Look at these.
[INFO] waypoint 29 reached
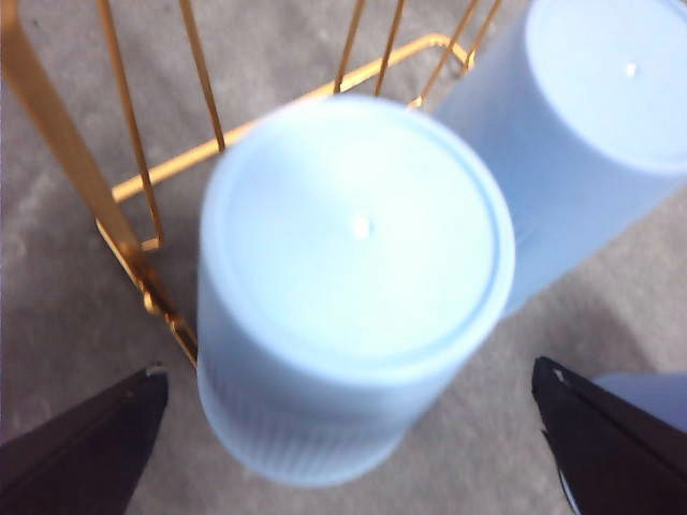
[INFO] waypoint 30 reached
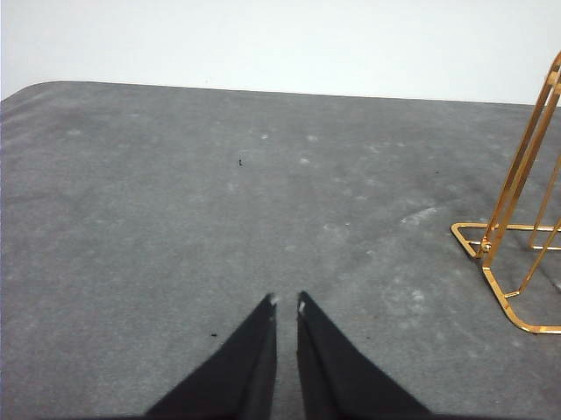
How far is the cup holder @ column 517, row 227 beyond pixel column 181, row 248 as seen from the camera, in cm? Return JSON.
{"estimate_cm": 5.9}
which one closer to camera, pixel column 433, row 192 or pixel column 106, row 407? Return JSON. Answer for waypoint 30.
{"estimate": "pixel column 106, row 407"}
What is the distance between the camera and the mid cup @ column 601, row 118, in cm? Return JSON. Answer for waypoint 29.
{"estimate_cm": 10.6}
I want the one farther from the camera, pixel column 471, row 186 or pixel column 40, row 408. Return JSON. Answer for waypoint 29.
{"estimate": "pixel column 40, row 408"}
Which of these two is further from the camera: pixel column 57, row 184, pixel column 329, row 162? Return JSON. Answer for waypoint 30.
{"estimate": "pixel column 329, row 162"}
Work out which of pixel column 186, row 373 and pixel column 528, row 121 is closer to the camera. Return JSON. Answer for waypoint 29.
{"estimate": "pixel column 528, row 121"}
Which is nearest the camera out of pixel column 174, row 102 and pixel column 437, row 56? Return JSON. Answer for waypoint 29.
{"estimate": "pixel column 174, row 102"}
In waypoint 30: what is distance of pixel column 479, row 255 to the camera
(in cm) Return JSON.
{"estimate_cm": 33.4}
